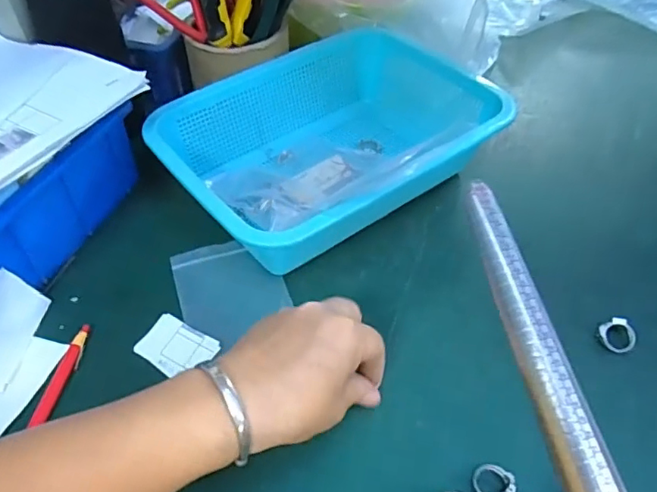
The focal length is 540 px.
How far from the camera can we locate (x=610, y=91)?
0.601m

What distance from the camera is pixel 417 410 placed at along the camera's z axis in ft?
1.154

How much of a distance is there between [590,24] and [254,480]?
0.651 m

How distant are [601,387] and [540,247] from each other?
0.405 feet

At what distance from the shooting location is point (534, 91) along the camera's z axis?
1.972 ft

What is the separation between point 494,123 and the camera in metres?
0.447

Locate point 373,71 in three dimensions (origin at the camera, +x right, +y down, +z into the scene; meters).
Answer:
(0.044, -0.173, 0.543)

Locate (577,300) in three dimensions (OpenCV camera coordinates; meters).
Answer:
(0.185, 0.040, 0.419)

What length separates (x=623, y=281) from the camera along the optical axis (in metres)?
0.426

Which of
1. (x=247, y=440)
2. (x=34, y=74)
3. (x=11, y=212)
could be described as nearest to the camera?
(x=247, y=440)

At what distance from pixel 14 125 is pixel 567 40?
60.1 cm

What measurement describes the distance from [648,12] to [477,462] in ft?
1.986

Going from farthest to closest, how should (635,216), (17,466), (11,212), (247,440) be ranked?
(635,216), (11,212), (247,440), (17,466)

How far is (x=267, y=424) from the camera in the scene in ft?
0.866

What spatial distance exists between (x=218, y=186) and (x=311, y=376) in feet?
0.727

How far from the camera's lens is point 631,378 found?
0.371m

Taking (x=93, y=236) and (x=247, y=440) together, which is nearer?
(x=247, y=440)

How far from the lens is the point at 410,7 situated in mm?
571

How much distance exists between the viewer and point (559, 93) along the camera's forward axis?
0.602 meters

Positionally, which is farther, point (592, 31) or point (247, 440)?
point (592, 31)

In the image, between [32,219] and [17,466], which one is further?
[32,219]

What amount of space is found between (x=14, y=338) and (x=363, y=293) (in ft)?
0.829

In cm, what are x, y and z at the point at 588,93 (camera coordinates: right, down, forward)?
(27.7, -16.3, 60.1)
